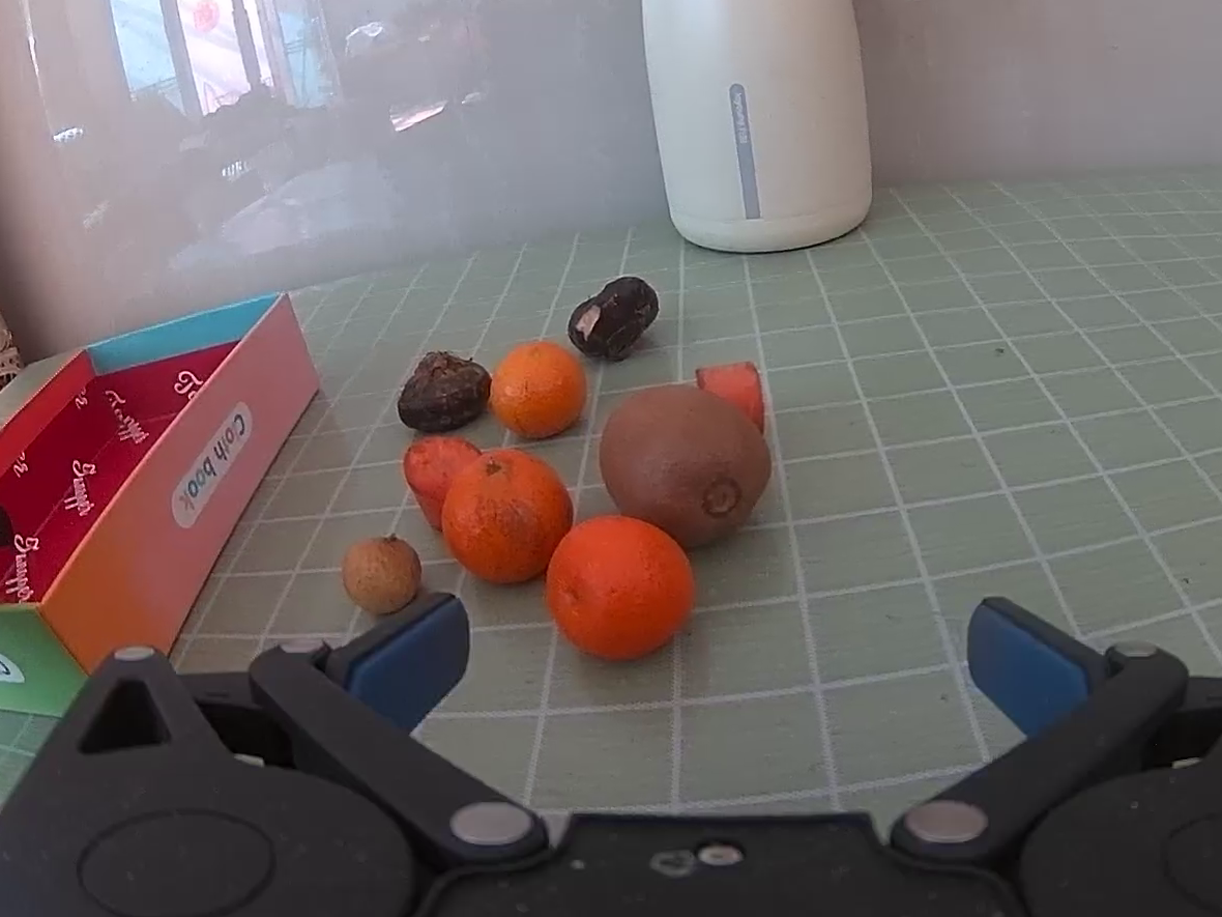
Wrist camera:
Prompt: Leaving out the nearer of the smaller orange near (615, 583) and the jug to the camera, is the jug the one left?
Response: yes

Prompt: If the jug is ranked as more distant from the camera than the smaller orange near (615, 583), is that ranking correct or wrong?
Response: correct

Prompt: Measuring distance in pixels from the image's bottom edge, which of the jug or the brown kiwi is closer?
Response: the brown kiwi

